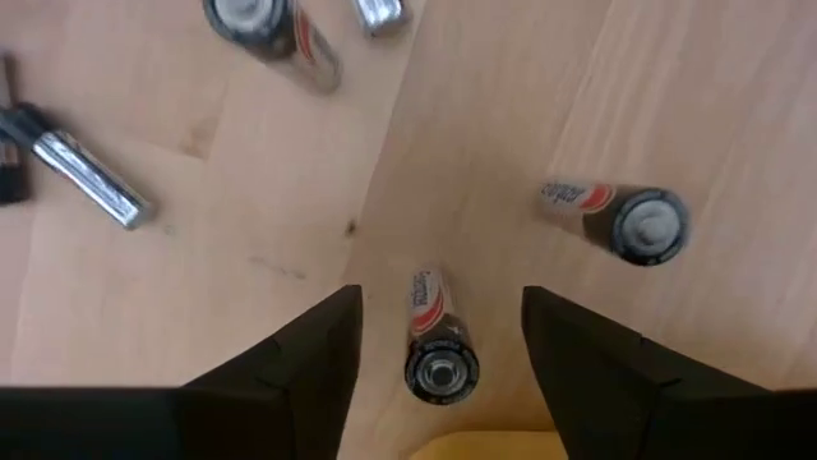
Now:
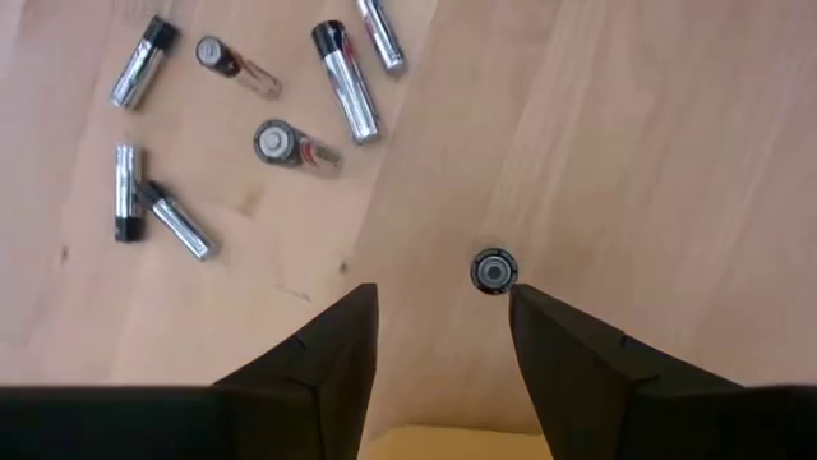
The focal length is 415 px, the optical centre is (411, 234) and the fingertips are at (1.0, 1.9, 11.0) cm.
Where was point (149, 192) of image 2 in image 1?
[25, 121]
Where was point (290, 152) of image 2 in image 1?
[277, 23]
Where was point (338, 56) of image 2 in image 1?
out of view
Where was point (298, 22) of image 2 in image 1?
out of view
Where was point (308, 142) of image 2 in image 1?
[301, 12]
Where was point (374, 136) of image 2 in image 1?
[397, 20]
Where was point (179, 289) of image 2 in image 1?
[98, 270]
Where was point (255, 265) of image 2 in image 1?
[216, 230]
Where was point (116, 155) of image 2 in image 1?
out of view
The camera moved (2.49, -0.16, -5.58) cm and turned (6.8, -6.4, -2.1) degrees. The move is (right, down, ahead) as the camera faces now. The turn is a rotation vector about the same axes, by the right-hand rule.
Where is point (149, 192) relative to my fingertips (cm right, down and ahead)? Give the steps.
Match in image 1: (25, 121)
Lens distortion: small
With the camera's turn undone = (25, 121) rotated by (-6.8, 6.4, 2.1) degrees = (114, 168)
Disparity in x = 114 − 149 = -35 px
Pixels from centre = 114 − 411 = -297 px
Depth = (focal length × move right − pixels from centre × move ahead) ÷ disparity = (415 × 2.49 − (-297) × (-5.58)) ÷ (-35) = (1033.35 − 1657.26) ÷ (-35) = -623.91 ÷ (-35) = 17.8 cm
Right of the camera = (x − centre x) × depth ÷ focal length = (149 − 411) × 17.8 ÷ 415 = -11.2 cm
Down from the camera = (y − centre y) × depth ÷ focal length = (192 − 234) × 17.8 ÷ 415 = -1.8 cm
From the fingertips = (right, down, depth) − fingertips = (-11.2, -1.8, 17.8) − (1.0, 1.9, 11.0) = (-12.2, -3.7, 6.8) cm
Would the fingertips close on that exact spot? no
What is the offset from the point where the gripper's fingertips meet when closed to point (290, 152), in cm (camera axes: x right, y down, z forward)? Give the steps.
Match in image 1: (277, 23)
Lens distortion: small
With the camera's turn undone = (277, 23) rotated by (-6.8, 6.4, 2.1) degrees = (338, 83)
Disparity in y = 83 − 152 = -69 px
Pixels from centre = 83 − 234 = -151 px
Depth = (focal length × move down − pixels from centre × move ahead) ÷ disparity = (415 × (-0.16) − (-151) × (-5.58)) ÷ (-69) = (-66.4 − 842.58) ÷ (-69) = -908.98 ÷ (-69) = 13.2 cm
Right of the camera = (x − centre x) × depth ÷ focal length = (290 − 411) × 13.2 ÷ 415 = -3.8 cm
Down from the camera = (y − centre y) × depth ÷ focal length = (152 − 234) × 13.2 ÷ 415 = -2.6 cm
From the fingertips = (right, down, depth) − fingertips = (-3.8, -2.6, 13.2) − (1.0, 1.9, 11.0) = (-4.8, -4.5, 2.2) cm
Would the fingertips close on that exact spot? no
